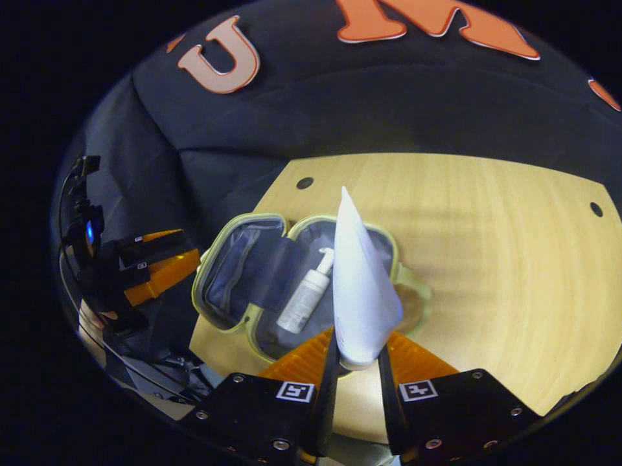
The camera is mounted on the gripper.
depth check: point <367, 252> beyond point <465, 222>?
no
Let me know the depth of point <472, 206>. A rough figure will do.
34 cm, roughly.
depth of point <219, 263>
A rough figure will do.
Roughly 49 cm.
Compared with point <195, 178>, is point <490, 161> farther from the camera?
no
